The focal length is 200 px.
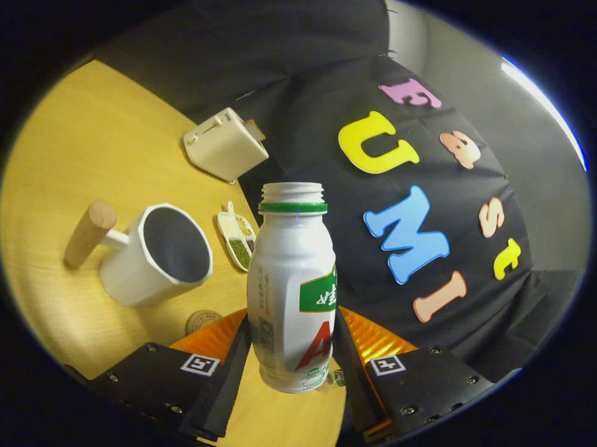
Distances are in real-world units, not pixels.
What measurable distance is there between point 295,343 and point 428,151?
89.5cm

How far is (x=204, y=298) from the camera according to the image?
0.245m

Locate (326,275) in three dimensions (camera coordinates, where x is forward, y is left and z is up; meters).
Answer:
(0.096, -0.014, -0.029)

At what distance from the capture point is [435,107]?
67.3 cm

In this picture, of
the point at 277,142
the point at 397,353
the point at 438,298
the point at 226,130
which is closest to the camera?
the point at 397,353

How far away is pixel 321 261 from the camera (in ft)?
0.316

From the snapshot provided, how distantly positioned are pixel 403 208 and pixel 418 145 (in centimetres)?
33.0

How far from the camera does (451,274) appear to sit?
60.5 cm

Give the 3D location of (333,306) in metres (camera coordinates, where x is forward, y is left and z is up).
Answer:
(0.101, -0.019, -0.051)

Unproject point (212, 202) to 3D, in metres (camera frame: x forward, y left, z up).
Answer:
(0.454, 0.205, 0.059)

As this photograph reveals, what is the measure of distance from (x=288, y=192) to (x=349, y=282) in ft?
2.172

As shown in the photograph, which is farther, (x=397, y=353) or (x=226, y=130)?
(x=226, y=130)

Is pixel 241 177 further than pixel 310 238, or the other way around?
pixel 241 177

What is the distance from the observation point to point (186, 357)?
0.194ft

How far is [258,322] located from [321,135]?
816mm

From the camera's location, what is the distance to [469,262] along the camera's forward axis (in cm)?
59.1

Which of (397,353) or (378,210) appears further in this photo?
(378,210)

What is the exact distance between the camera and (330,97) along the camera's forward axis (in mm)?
766

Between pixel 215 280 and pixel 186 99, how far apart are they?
0.851m

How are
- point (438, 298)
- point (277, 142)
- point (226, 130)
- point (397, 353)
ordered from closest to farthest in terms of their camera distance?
point (397, 353) → point (226, 130) → point (438, 298) → point (277, 142)

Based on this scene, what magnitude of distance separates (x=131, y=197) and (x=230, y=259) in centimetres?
22.9

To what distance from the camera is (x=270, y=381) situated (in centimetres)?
10.2

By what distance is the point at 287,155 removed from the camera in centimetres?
76.7
